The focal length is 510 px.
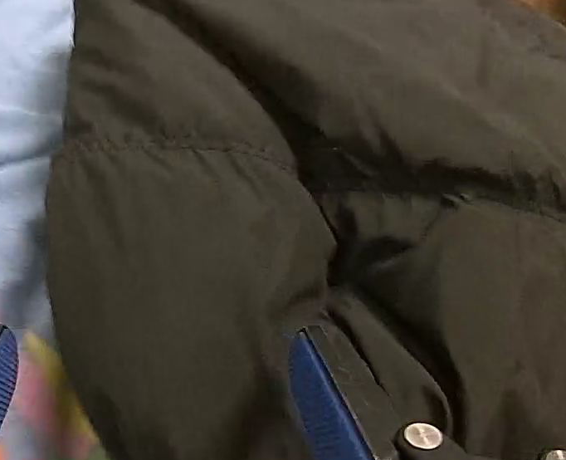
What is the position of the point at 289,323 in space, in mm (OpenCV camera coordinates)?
(2, 28, 153)

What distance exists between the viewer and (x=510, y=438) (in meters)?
0.168

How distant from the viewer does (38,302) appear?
205 millimetres

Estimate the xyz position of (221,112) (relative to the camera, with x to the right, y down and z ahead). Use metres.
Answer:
(-0.022, -0.042, 0.179)

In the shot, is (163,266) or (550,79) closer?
(163,266)

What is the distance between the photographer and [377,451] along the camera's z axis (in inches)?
2.89

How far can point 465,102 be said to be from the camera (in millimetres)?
195

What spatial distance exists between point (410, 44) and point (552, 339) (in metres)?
0.135

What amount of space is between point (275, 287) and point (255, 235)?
18 millimetres

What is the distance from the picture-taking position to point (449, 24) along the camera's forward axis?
228mm

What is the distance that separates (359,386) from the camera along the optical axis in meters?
0.088

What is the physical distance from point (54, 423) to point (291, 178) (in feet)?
0.457

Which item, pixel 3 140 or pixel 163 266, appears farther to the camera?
pixel 3 140

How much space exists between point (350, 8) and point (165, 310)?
158mm

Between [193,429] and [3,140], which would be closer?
[193,429]

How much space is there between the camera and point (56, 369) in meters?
0.198

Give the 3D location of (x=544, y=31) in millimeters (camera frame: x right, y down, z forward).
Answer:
(174, -117, 276)

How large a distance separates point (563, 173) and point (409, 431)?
17.5 cm

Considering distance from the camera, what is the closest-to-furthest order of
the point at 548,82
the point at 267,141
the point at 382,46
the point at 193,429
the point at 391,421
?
the point at 391,421
the point at 193,429
the point at 267,141
the point at 382,46
the point at 548,82

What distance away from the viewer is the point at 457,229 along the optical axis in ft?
0.592

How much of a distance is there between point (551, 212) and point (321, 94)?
0.112 meters

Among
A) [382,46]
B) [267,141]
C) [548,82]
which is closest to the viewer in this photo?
[267,141]

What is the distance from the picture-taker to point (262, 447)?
14.2 cm
